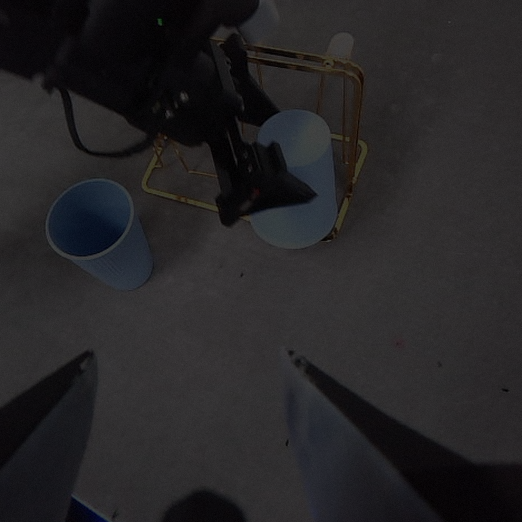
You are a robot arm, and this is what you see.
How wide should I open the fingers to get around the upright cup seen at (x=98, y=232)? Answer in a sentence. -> To fit around the upright cup seen at (x=98, y=232), the fingers should spread 4.3 inches.
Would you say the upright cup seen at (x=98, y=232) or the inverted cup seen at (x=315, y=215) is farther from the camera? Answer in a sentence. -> Of the upright cup seen at (x=98, y=232) and the inverted cup seen at (x=315, y=215), the camera is farther from the upright cup.
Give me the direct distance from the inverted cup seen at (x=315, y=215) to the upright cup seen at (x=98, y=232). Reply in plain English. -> Straight-line distance, the inverted cup seen at (x=315, y=215) to the upright cup seen at (x=98, y=232): 8.7 inches.
